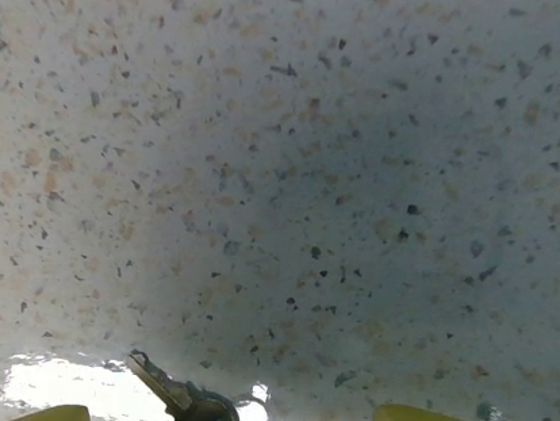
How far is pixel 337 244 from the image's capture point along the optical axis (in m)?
0.11

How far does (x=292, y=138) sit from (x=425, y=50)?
30 millimetres

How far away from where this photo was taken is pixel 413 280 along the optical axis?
0.362 ft

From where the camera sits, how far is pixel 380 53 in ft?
0.35

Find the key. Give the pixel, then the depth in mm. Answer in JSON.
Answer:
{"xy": [191, 416], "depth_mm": 117}

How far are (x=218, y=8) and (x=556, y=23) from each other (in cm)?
6.4

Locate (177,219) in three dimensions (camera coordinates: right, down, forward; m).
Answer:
(-0.022, 0.002, 0.115)

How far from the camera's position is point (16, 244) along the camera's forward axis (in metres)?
0.12

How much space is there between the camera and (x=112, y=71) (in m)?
0.11

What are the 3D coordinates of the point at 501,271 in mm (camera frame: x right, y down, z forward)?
(43, 12, 108)

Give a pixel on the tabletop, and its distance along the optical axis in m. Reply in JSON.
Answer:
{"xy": [356, 107], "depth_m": 0.109}

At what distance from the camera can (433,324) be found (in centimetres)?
11.1

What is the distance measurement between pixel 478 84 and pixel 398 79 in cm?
1.5

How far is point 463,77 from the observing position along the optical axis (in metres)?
0.11

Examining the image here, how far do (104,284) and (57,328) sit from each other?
17 mm

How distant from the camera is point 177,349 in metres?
0.12
